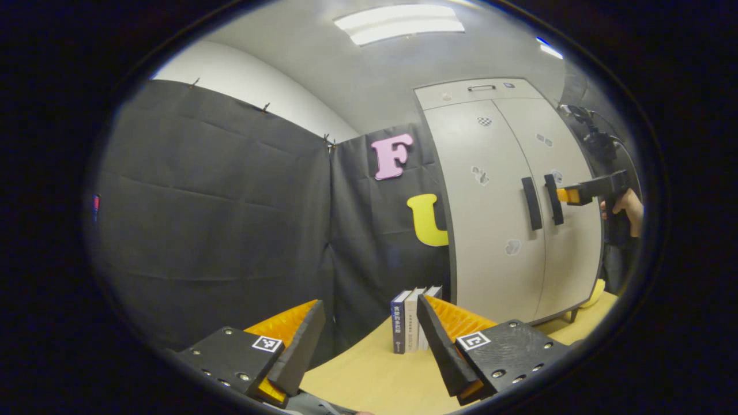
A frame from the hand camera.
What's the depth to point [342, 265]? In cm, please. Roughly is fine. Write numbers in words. one hundred twenty centimetres
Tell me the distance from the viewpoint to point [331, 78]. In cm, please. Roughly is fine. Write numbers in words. one hundred seventy-three centimetres
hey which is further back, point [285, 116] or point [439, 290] point [285, 116]
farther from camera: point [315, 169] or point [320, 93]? point [320, 93]
